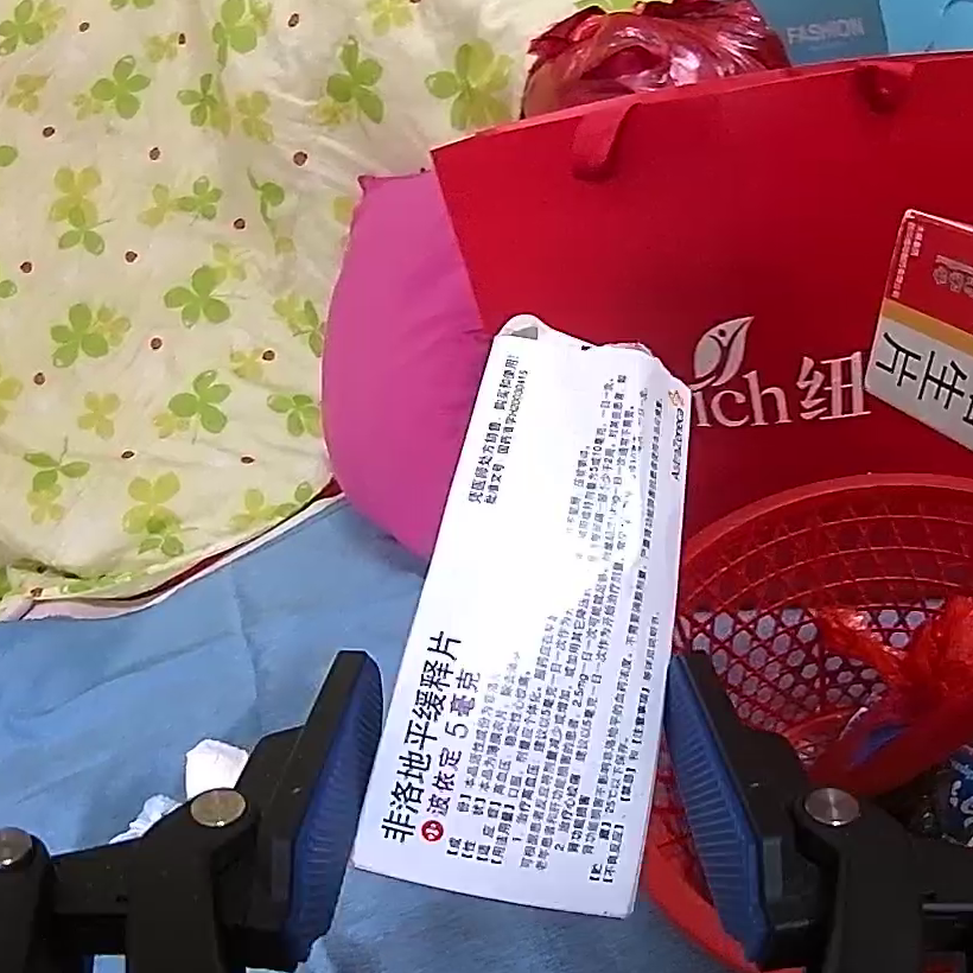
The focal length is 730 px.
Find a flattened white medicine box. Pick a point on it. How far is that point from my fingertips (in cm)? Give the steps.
Where the fingertips would meet: at (512, 672), depth ≈ 13.1 cm
Flattened white medicine box: at (541, 617), depth ≈ 11.6 cm
Ahead = object depth - fingertip depth = 11.6 - 13.1 = -1.5 cm
Right of the fingertips ≈ 0.5 cm
Down from the fingertips ≈ -1.3 cm
Total distance = √(ahead² + right² + down²) = √((-1.5)² + 0.5² + (-1.3)²) = 2.0 cm
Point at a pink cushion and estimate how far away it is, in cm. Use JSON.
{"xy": [387, 392], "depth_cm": 60.7}
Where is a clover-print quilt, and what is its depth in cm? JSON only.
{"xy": [137, 215], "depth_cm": 95.1}
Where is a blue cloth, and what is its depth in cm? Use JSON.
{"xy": [65, 736], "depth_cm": 59.0}
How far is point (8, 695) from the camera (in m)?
0.637
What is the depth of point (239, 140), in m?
0.858
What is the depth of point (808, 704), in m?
0.360
